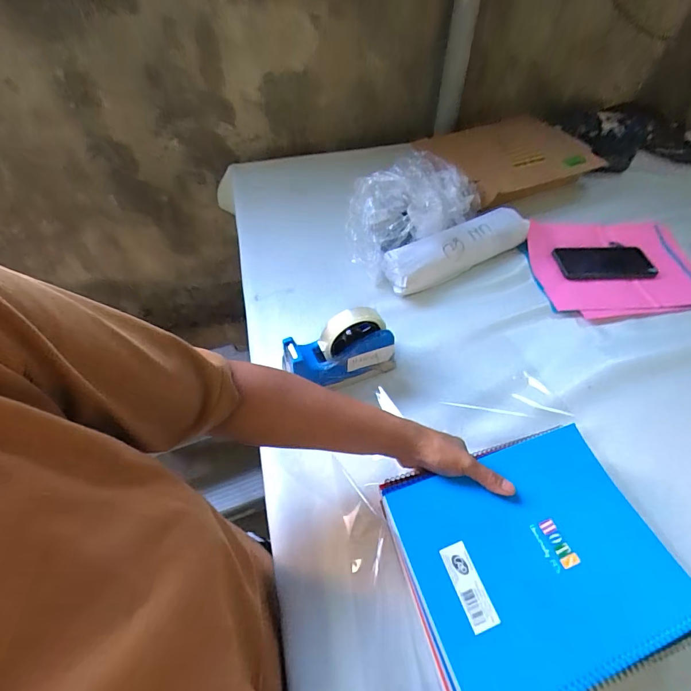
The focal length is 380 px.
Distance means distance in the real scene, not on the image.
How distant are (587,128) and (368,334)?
910mm

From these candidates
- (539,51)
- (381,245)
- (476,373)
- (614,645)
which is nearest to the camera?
(614,645)

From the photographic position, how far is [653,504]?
0.47 metres

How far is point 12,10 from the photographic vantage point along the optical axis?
2.454ft

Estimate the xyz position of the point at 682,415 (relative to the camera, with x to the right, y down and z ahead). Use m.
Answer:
(0.473, 0.099, 0.536)

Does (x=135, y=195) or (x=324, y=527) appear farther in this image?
(x=135, y=195)

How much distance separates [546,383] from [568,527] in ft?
0.74

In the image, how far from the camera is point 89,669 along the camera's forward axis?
0.16m

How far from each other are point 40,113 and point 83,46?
194 millimetres

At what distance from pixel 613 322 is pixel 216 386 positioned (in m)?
0.65

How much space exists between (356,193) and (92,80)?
67.3 cm

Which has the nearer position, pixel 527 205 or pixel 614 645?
pixel 614 645

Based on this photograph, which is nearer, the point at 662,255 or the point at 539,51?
the point at 662,255

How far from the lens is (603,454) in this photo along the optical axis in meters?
0.51

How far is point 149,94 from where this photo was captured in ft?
2.87

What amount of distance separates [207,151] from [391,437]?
36.53 inches

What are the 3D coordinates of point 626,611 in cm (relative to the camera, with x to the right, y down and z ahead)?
(25.8, 24.4, 35.1)

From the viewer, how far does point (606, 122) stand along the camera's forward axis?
972mm

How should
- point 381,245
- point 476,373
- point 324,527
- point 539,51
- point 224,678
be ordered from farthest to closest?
1. point 539,51
2. point 381,245
3. point 476,373
4. point 324,527
5. point 224,678

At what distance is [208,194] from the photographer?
1.08 meters

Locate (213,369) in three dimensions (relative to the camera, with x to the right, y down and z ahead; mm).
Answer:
(-111, 20, 321)

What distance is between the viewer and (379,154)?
985mm

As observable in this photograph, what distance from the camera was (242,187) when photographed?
102.0 centimetres
